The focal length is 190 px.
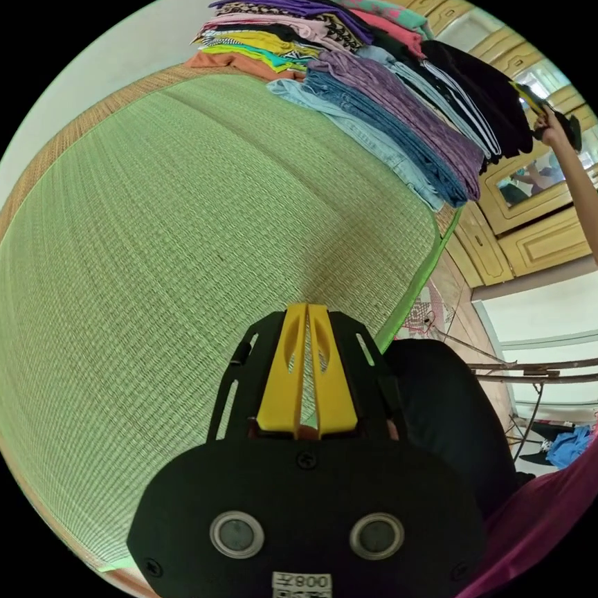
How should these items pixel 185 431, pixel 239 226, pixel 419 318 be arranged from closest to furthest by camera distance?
pixel 185 431
pixel 239 226
pixel 419 318

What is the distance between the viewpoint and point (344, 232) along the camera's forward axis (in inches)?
11.63

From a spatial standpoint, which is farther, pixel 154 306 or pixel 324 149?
pixel 324 149

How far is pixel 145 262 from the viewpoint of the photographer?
0.215 m

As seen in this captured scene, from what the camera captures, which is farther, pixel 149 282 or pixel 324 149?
pixel 324 149

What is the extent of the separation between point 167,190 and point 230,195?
106 mm

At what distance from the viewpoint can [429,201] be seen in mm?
360

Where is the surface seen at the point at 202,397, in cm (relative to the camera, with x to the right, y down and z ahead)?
(-11.7, 11.6, 19.9)

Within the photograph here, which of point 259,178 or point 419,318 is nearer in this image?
point 259,178

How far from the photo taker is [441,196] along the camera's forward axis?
324 millimetres

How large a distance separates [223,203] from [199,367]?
0.741 feet

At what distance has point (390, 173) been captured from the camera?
37.1 cm

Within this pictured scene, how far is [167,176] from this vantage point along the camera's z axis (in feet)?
0.809

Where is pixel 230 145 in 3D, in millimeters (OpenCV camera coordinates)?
(-127, -284, 286)

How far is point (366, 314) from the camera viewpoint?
0.272 meters

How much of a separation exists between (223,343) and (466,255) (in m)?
1.942

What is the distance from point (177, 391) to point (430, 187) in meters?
0.587

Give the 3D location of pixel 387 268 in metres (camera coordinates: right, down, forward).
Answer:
(0.147, -0.053, 0.302)

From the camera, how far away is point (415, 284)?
31.1 centimetres

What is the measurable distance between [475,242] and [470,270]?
1.026ft

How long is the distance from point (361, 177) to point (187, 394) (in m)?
0.465

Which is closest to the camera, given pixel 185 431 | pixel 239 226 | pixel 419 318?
pixel 185 431

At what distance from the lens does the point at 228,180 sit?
0.269 metres
